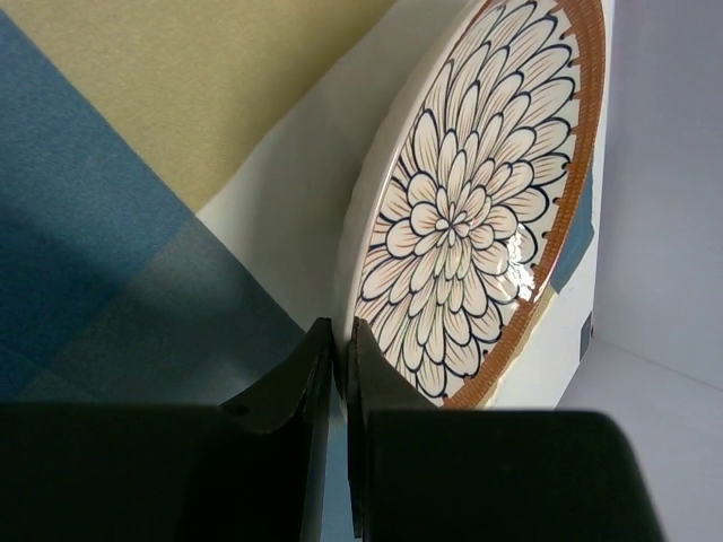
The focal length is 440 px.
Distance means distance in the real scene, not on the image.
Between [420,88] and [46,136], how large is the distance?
3.51 inches

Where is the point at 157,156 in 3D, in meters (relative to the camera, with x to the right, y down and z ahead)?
(-0.051, -0.030, 0.109)

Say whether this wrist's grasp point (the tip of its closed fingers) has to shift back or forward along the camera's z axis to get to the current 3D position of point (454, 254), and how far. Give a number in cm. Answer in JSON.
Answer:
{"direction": "forward", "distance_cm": 7.2}

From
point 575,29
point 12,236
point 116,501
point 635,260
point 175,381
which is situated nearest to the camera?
point 116,501

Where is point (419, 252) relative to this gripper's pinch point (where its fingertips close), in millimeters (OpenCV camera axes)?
(32, -28, 47)

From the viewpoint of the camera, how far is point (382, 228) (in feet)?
0.552

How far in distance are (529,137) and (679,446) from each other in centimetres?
60.7

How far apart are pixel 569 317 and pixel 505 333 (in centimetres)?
29.0

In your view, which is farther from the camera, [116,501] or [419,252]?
[419,252]

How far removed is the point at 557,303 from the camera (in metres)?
0.444

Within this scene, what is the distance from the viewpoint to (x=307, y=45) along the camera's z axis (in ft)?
0.425

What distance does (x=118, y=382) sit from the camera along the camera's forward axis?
0.400 ft

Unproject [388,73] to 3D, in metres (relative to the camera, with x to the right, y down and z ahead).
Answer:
(0.009, -0.073, 0.157)

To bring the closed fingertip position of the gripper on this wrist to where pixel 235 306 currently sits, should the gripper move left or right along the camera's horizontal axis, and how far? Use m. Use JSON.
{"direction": "left", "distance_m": 0.035}

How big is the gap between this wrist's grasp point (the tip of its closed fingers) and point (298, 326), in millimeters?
26

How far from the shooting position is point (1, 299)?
0.313ft

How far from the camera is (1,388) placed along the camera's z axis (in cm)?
10.1

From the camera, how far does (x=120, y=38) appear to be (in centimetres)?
9.5

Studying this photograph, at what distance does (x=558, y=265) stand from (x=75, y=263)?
0.383 m

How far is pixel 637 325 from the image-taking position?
24.47 inches

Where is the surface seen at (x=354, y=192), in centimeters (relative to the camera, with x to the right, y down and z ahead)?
(-0.2, -2.5, 13.2)

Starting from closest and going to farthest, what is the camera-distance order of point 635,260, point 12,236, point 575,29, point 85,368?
point 12,236 → point 85,368 → point 575,29 → point 635,260

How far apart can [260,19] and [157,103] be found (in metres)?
0.036

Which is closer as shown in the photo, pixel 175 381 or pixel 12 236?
pixel 12 236

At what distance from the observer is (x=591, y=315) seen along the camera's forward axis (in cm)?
60.9

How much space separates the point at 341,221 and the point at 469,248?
0.305 feet

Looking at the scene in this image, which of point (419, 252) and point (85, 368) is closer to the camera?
point (85, 368)
